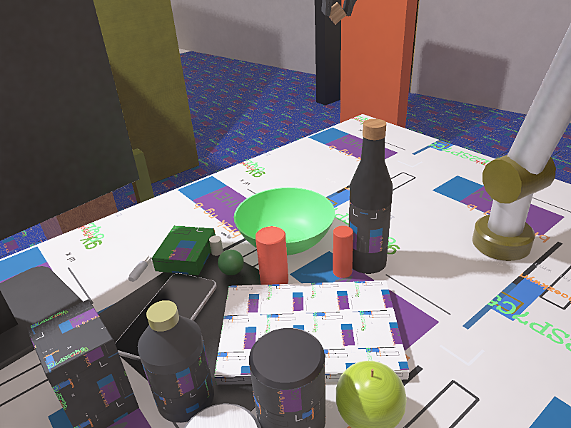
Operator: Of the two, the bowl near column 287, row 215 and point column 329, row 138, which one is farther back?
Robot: Probably point column 329, row 138.
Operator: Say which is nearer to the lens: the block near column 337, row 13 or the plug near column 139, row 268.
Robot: It looks like the plug is nearer.
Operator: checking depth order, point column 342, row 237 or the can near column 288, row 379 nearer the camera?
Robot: Going with the can near column 288, row 379.
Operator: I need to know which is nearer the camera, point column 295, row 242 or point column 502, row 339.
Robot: Point column 502, row 339 is closer to the camera.
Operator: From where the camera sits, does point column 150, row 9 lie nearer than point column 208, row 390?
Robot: no
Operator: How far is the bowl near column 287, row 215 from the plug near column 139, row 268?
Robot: It comes to 26.6 cm.
